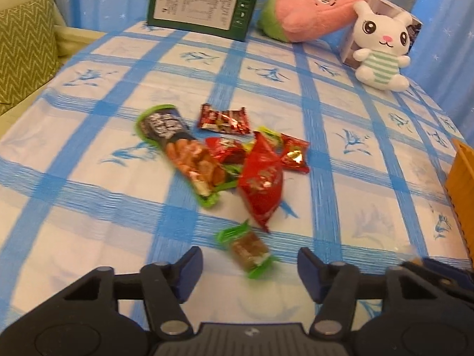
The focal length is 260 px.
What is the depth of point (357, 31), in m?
0.43
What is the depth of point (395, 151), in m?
0.34
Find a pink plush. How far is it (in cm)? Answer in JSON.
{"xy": [308, 14], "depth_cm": 44.2}
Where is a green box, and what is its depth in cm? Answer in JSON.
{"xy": [202, 4], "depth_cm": 39.7}
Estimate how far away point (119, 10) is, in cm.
82.2
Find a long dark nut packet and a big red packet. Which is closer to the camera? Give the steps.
Long dark nut packet: at (183, 148), depth: about 20.7 cm
Big red packet: at (263, 181), depth: about 18.5 cm
Comparison: 18.5 < 20.7
Closer to the camera: big red packet
